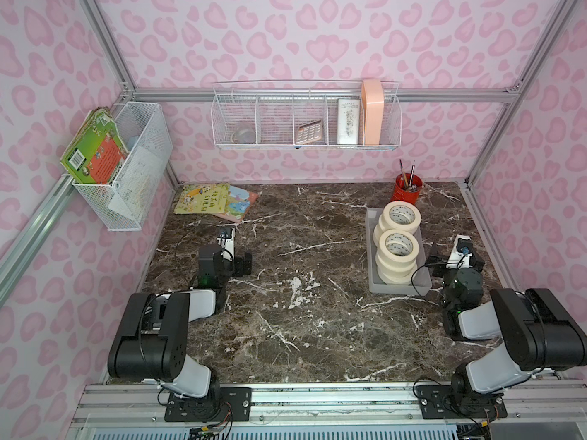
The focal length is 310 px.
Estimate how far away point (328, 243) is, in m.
1.054
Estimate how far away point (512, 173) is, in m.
1.038
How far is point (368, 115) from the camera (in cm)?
85.0
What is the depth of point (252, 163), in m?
1.209
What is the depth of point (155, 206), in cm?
115.7
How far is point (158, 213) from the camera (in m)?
1.170
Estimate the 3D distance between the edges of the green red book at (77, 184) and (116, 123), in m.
0.188
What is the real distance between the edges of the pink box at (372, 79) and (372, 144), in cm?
18.4
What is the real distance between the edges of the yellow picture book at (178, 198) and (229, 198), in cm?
20.0
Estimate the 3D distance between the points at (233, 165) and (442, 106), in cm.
78.3
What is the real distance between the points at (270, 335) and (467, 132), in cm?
95.0
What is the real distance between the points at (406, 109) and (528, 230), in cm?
54.3
